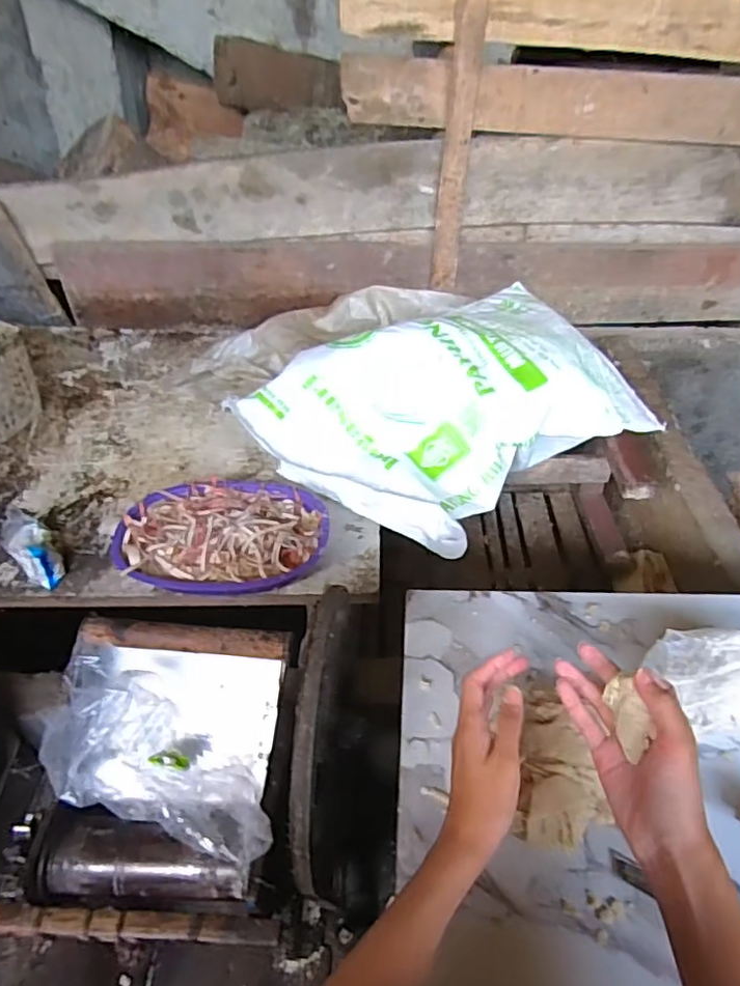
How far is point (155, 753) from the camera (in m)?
0.46
